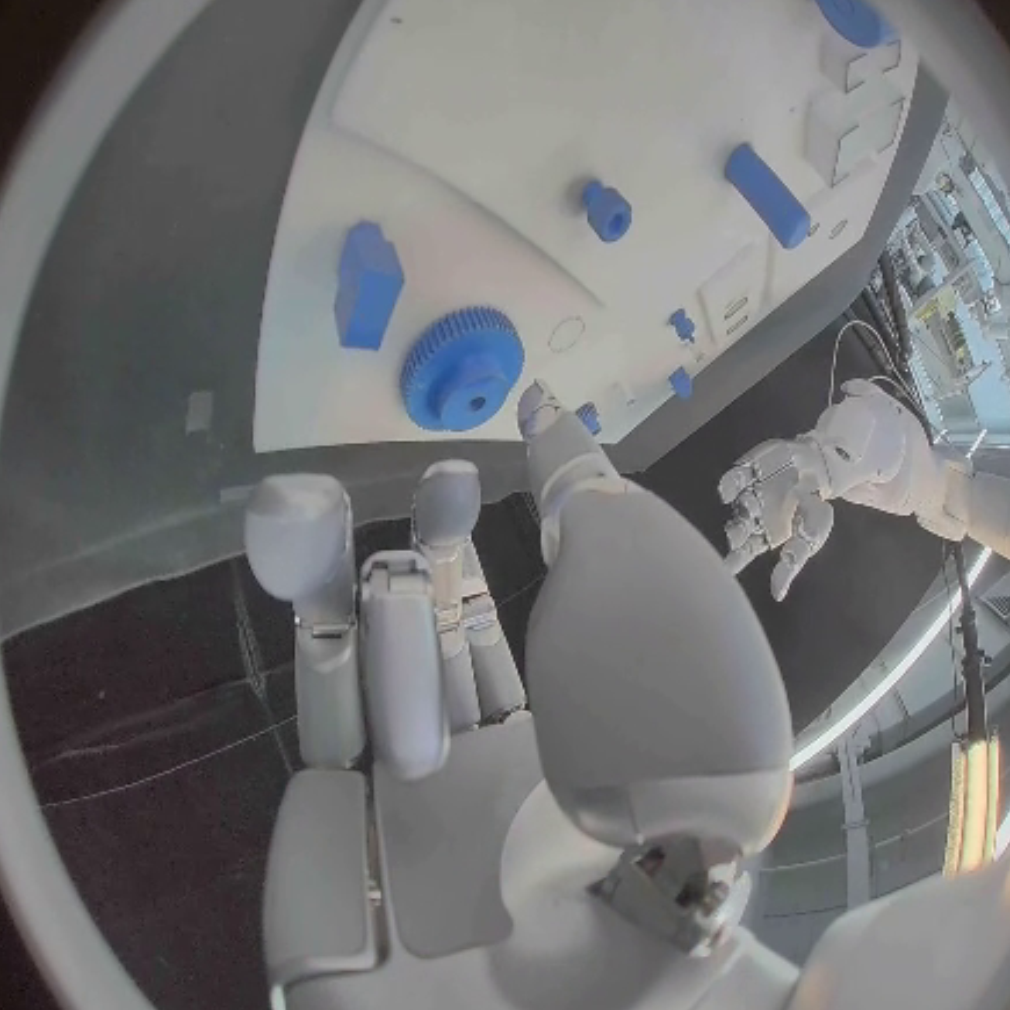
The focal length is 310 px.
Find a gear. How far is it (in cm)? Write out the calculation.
Location: (463, 365)
Edges: (423, 426), (499, 312)
Span in pixels = √((499 - 423)² + (426 - 312)²) = 137 px
True span ≈ 5.5 cm
Depth = focal length · true span / span in pixels = 310 · 5.5 / 137 = 12.4 cm
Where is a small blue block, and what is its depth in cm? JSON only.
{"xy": [368, 284], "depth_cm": 6.1}
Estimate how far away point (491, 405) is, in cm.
14.1
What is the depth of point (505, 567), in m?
0.81
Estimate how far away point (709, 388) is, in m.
0.41
